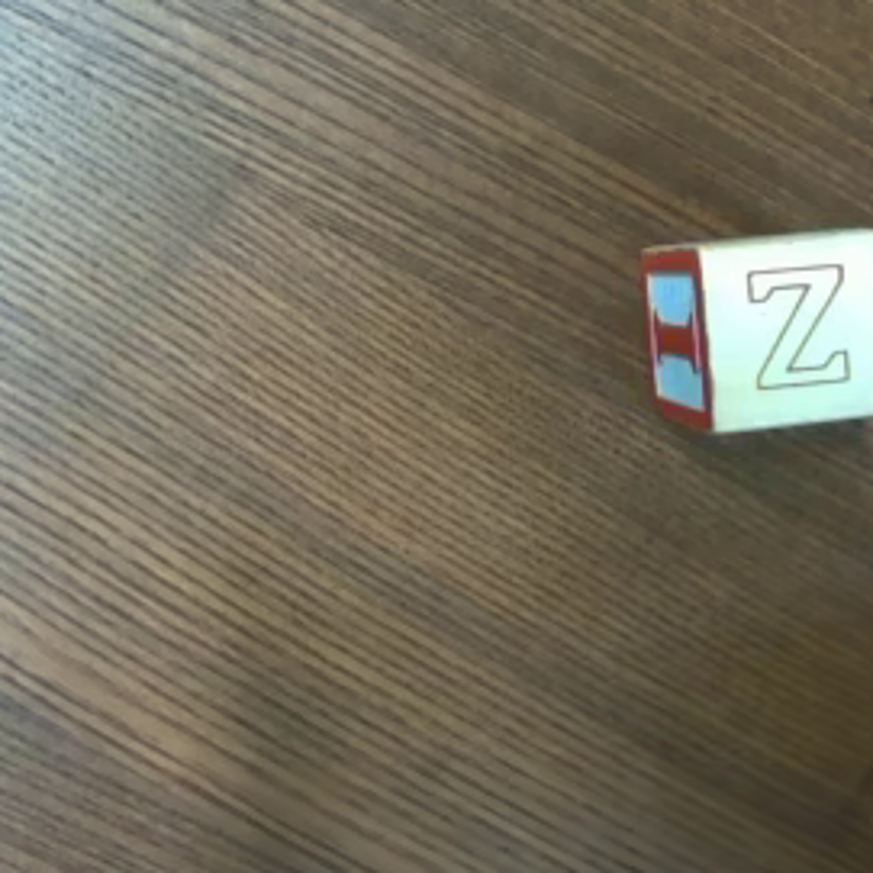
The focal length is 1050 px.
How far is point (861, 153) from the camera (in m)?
0.196
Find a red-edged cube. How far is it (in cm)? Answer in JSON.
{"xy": [765, 339], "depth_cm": 16.3}
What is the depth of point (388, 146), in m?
0.188
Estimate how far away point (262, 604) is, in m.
0.188
